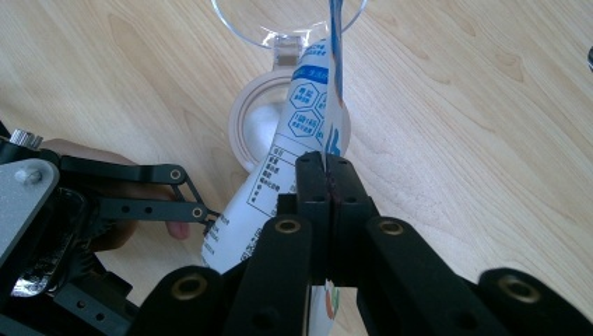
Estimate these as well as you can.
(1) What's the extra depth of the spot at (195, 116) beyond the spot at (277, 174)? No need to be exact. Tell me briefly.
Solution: The front-to-back separation from the spot at (277, 174) back to the spot at (195, 116) is 15 centimeters.
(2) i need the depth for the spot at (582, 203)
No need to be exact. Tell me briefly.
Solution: From the lens, the spot at (582, 203) is about 29 centimeters away.
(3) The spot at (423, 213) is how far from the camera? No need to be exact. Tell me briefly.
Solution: Looking through the camera, the spot at (423, 213) is about 28 centimeters away.
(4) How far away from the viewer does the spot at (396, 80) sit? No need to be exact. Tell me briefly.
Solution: In this image, the depth of the spot at (396, 80) is roughly 30 centimeters.
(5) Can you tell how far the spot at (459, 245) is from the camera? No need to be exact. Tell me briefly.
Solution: From the lens, the spot at (459, 245) is about 28 centimeters away.
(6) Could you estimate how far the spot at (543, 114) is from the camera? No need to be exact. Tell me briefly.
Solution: In camera coordinates, the spot at (543, 114) has a depth of 30 centimeters.
